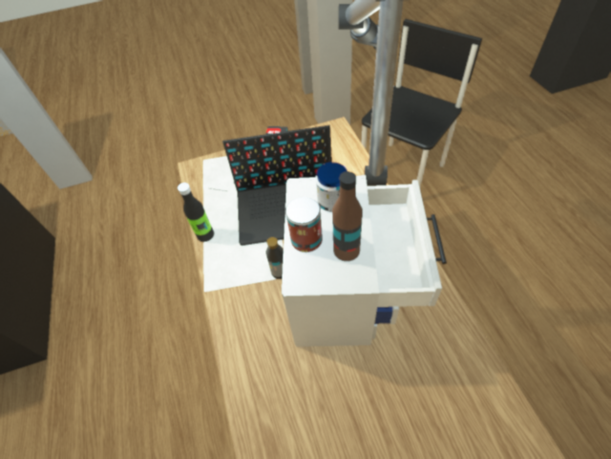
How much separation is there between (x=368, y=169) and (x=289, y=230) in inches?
18.26

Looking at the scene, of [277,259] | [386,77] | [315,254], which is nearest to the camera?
[315,254]

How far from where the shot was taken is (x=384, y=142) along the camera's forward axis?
1.109 m

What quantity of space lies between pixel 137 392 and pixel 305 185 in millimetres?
1465

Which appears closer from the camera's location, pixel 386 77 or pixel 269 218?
pixel 386 77

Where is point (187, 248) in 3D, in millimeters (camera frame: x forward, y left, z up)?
(2354, 702, -111)

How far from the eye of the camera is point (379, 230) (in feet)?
3.348

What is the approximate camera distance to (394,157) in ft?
8.812

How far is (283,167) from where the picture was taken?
1.345 m

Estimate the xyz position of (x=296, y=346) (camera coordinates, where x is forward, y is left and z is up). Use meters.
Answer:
(1.059, 0.024, -0.314)

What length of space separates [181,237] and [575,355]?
2.147 m

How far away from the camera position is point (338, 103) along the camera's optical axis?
273.7 centimetres

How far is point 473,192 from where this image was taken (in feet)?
8.039

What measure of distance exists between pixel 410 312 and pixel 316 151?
1.942 ft

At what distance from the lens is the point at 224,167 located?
4.898ft

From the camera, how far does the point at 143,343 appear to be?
79.24 inches

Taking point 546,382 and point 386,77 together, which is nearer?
point 386,77
